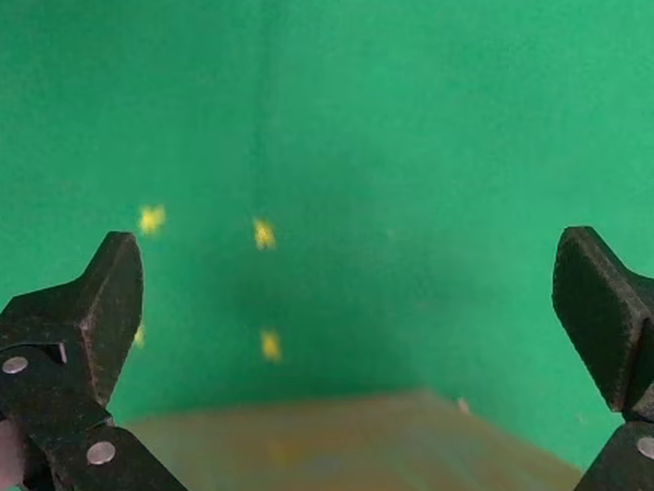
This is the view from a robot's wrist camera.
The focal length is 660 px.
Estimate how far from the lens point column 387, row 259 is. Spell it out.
three hundred seventy-five millimetres
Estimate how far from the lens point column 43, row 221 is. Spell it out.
three hundred fifty-eight millimetres
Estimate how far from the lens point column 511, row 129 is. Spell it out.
three hundred eighty-four millimetres
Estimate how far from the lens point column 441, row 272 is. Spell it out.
three hundred seventy-seven millimetres
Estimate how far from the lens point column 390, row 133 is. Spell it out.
three hundred seventy-seven millimetres
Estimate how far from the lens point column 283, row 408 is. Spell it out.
three hundred fifty-eight millimetres
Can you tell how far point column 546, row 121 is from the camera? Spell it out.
three hundred eighty-seven millimetres
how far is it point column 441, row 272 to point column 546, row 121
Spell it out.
one hundred nine millimetres
